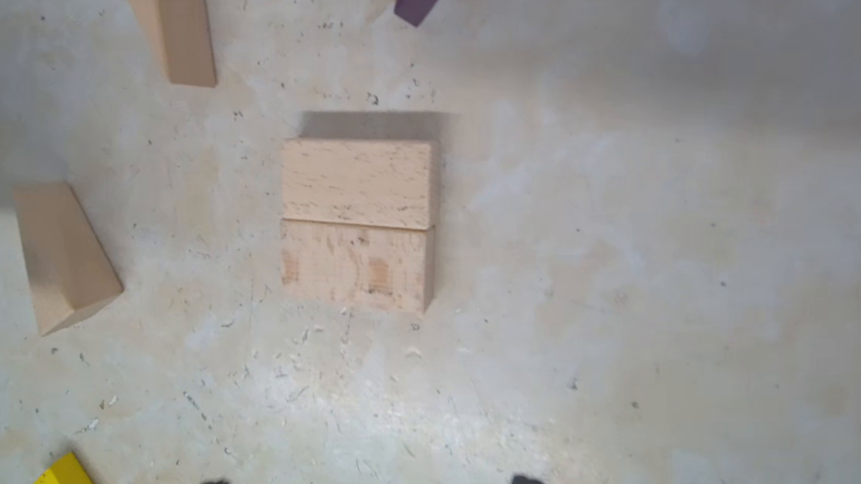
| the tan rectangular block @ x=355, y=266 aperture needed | 3 cm. |
